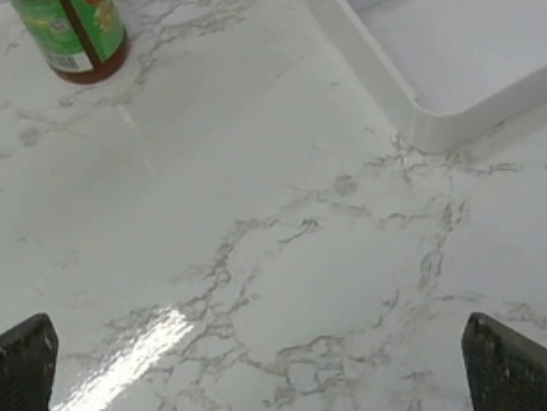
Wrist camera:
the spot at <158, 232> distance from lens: 396mm.
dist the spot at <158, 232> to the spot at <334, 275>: 102mm.
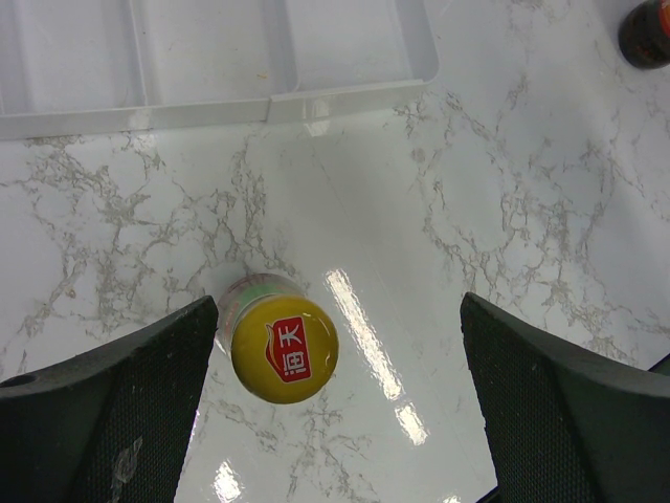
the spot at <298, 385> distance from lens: 123mm.
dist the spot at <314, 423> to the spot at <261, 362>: 213mm.
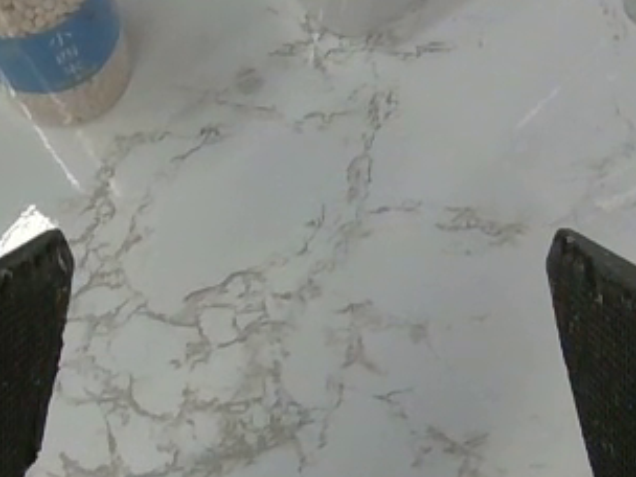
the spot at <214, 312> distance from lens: 347mm.
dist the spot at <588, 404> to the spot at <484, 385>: 219mm.
